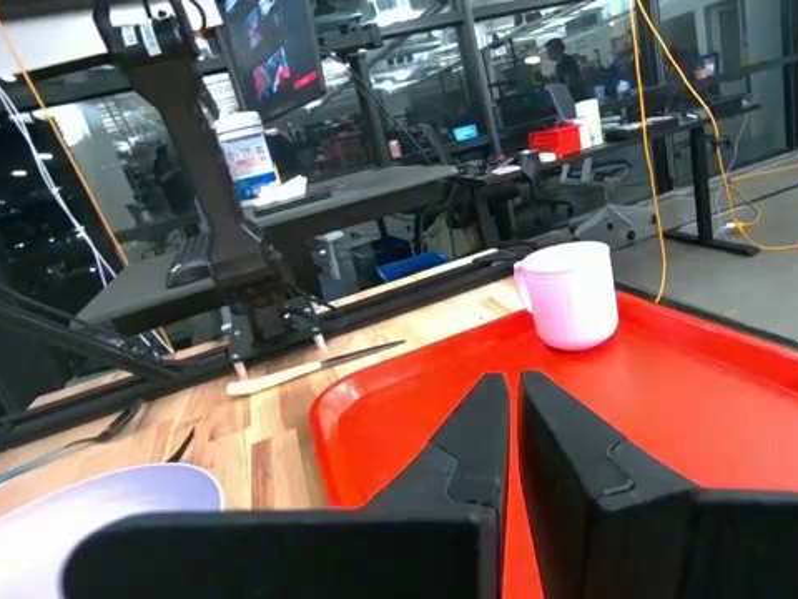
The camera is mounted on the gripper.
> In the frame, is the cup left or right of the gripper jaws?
right
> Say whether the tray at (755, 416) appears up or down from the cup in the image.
down
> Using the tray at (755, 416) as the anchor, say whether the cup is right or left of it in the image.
left
